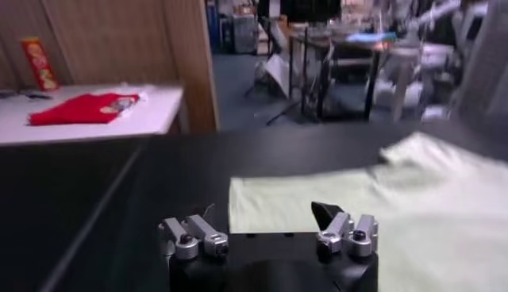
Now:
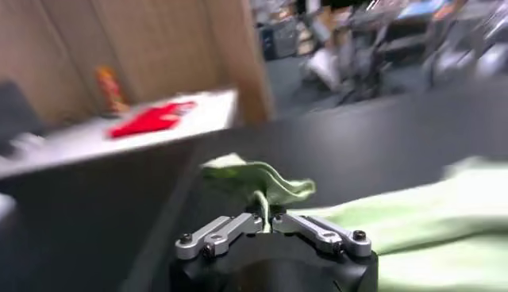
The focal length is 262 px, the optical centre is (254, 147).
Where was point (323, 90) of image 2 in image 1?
[273, 95]
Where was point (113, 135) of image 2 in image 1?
[37, 121]
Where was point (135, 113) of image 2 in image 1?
[66, 97]
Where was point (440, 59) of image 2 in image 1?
[376, 85]
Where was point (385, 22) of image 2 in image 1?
[334, 43]
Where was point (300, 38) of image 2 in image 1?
[259, 38]
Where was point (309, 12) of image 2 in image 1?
[270, 16]
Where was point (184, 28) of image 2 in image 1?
[135, 13]
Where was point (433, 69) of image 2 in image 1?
[369, 93]
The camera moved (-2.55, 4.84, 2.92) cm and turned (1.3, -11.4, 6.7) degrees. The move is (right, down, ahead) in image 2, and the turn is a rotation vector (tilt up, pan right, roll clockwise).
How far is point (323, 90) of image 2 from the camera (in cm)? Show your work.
Same point in image 1: (273, 95)
Lens distortion: small
With the camera's turn undone = (273, 95) rotated by (-1.3, 11.4, -6.7) degrees = (320, 95)
Shift in y = 95 - 90 = 5 px, too small to triangulate
Depth by eye ~ 333.8 cm
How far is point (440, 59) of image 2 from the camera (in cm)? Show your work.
Same point in image 1: (376, 85)
Lens distortion: small
With the camera's turn undone = (376, 85) rotated by (-1.3, 11.4, -6.7) degrees = (437, 65)
Shift in y = 65 - 59 = 6 px, too small to triangulate
Depth by eye ~ 256.0 cm
